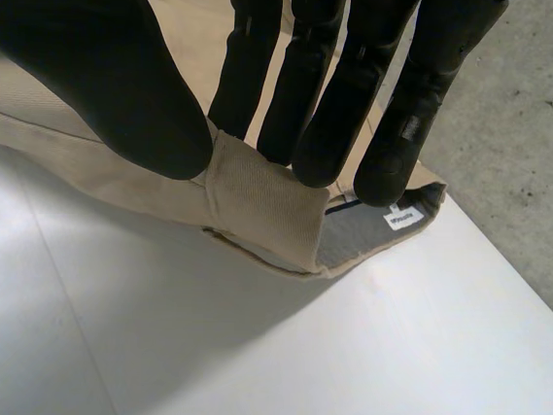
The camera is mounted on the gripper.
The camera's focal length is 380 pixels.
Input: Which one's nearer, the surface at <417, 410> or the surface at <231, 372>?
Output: The surface at <231, 372>
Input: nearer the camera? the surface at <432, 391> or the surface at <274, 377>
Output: The surface at <274, 377>
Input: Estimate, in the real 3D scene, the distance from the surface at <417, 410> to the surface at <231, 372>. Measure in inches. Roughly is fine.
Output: Approximately 5 in
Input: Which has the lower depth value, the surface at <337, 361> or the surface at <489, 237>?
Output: The surface at <337, 361>
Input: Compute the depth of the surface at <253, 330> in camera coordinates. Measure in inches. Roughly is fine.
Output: Approximately 8 in
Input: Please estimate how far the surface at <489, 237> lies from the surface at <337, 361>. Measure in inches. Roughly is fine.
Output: Approximately 17 in
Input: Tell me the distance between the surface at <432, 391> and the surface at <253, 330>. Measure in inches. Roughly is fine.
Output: Approximately 5 in
